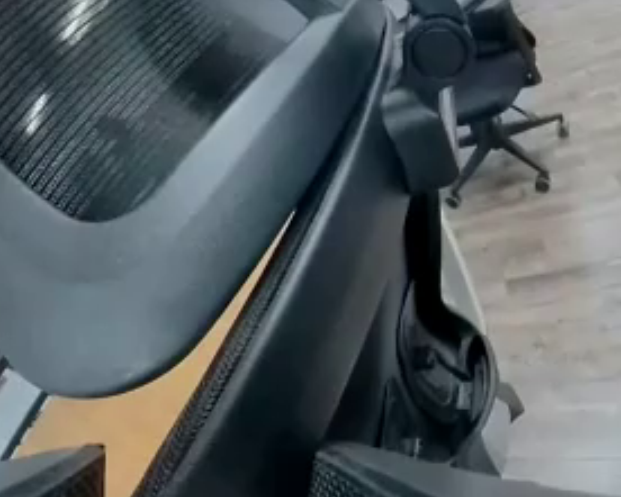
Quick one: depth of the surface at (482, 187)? Looks like 166.7 cm.
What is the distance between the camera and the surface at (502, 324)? Roughly 113.1 cm.
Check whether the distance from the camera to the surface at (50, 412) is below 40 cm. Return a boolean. false
